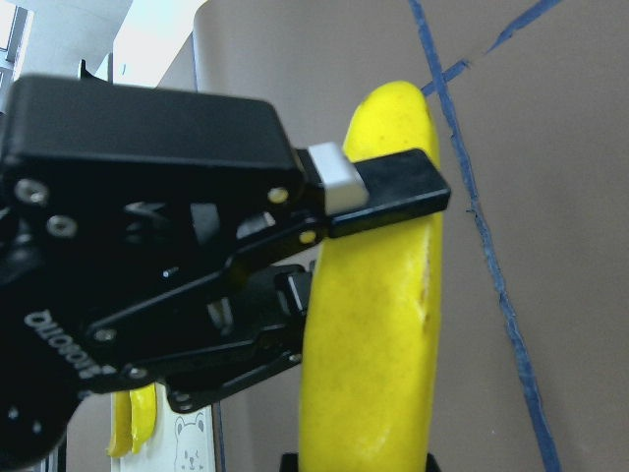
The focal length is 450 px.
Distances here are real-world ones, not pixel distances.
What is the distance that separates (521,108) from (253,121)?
0.822ft

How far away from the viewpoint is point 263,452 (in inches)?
18.90

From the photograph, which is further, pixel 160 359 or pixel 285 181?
pixel 160 359

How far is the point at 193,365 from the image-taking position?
0.484 feet

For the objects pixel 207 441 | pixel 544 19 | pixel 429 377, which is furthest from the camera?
pixel 207 441

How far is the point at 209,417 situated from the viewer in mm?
572

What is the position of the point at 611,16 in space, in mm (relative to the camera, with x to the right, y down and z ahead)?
(175, -129, 266)

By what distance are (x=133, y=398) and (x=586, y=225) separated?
0.693 metres

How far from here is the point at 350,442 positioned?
0.378 feet

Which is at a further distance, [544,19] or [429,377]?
[544,19]

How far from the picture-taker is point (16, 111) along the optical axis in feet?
0.304

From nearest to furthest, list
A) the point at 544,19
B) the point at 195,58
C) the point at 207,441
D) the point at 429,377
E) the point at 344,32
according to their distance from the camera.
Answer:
the point at 429,377 < the point at 544,19 < the point at 344,32 < the point at 207,441 < the point at 195,58

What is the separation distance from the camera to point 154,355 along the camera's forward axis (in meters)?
0.143

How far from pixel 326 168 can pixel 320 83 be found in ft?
1.251

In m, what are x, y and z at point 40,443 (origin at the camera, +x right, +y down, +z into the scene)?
(-0.080, 0.061, 0.131)

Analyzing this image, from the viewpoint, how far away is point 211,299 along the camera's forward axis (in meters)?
0.129

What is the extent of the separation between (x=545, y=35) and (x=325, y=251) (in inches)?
10.07

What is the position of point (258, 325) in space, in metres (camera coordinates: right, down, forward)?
(-0.019, 0.031, 0.153)

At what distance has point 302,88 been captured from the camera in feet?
1.647

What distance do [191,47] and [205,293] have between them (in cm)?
74.9

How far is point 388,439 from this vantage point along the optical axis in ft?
0.374

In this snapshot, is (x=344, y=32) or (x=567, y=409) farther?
(x=344, y=32)

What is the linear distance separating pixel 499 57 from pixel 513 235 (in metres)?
0.127
